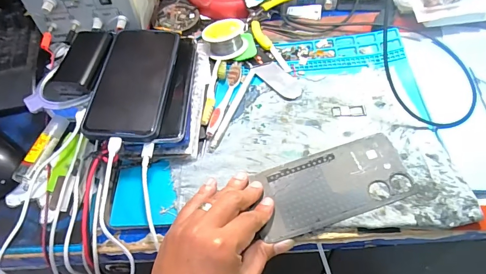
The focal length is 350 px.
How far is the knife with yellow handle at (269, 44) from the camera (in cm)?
46.8
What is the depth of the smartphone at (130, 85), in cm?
39.7
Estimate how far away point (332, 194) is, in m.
0.35
